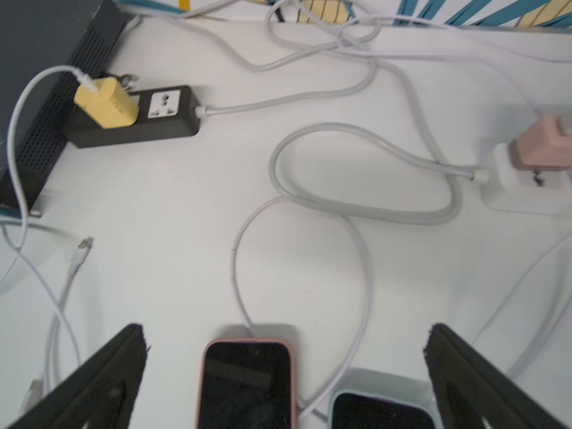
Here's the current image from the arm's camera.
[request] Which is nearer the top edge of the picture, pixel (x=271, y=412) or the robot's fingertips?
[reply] The robot's fingertips
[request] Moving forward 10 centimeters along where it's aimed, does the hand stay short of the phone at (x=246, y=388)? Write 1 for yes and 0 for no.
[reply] 0
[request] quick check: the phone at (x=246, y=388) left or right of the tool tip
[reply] Left
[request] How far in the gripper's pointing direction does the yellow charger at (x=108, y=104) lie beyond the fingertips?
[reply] 23.0 centimeters
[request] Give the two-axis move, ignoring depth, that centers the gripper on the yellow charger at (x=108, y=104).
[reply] 18.1 centimeters left and 1.4 centimeters up
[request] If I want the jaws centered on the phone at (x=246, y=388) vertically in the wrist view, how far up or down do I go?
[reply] 14.6 centimeters down
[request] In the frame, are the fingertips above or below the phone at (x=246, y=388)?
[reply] Above
